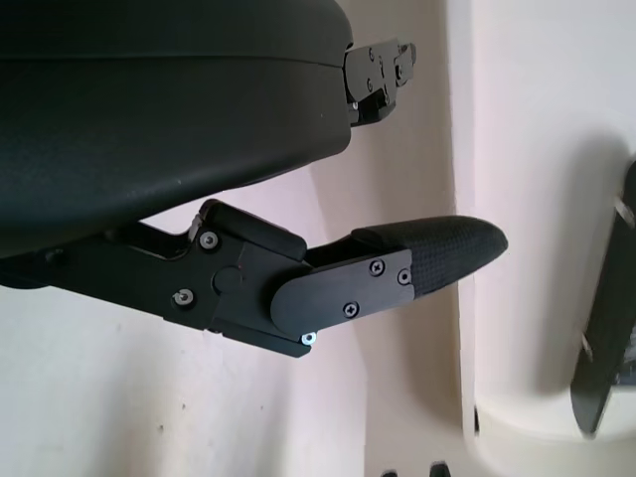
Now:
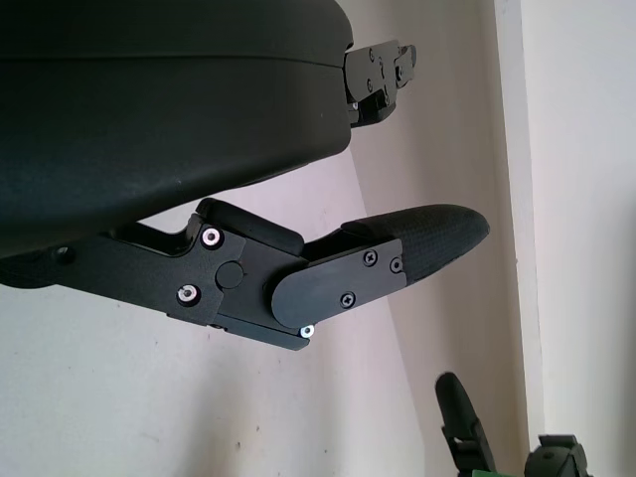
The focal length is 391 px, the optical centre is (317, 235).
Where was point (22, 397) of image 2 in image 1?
out of view
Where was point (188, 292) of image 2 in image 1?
on the gripper
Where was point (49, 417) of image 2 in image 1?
out of view
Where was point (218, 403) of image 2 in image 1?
[134, 393]
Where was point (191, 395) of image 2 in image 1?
[100, 392]
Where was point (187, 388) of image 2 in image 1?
[94, 386]
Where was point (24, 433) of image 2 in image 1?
out of view
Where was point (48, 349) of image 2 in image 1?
out of view
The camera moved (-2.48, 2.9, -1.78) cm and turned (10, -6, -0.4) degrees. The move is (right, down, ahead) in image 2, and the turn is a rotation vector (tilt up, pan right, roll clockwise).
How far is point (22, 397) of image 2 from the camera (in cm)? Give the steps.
In image 1: out of view, so can't triangulate
Depth ≈ 13.7 cm
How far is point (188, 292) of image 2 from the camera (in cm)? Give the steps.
In image 1: it moves with the camera, so can't triangulate
Depth ≈ 7.9 cm
